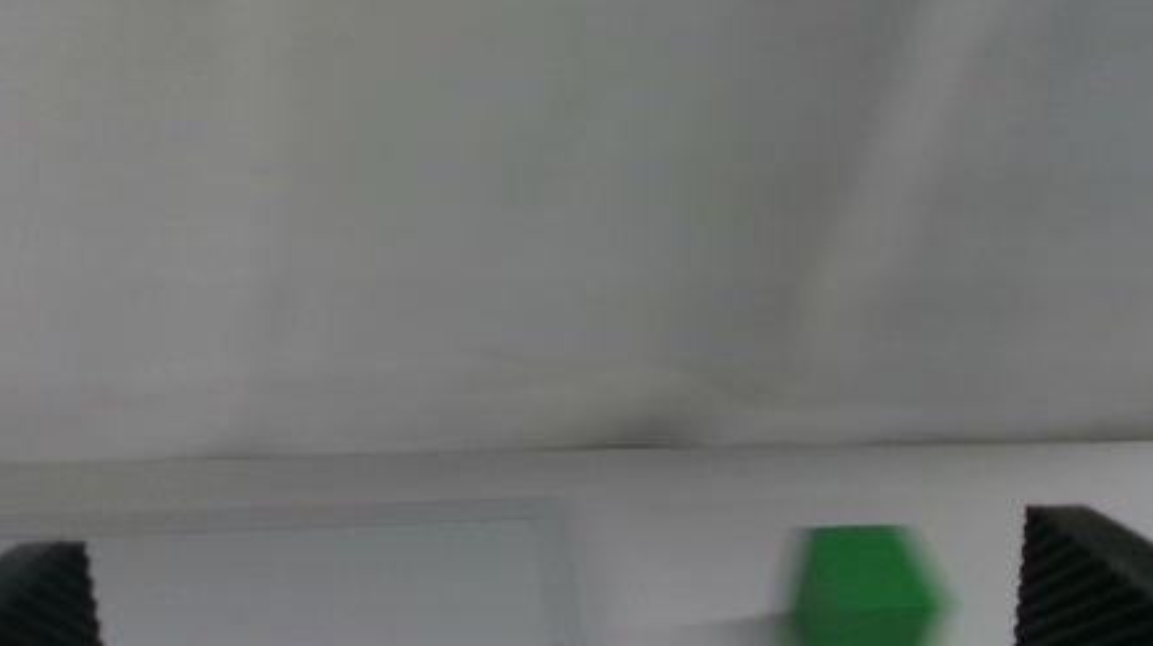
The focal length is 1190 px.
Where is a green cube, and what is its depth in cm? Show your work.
Position in the image: (862, 584)
Endpoints: (791, 585), (933, 585)
Size in pixels = 933 - 791 = 142 px
True size ≈ 6.1 cm
Distance = focal length × true size / size in pixels = 1190 × 6.1 / 142 = 51.1 cm
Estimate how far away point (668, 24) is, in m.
0.538
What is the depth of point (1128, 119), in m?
0.618
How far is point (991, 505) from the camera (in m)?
0.627
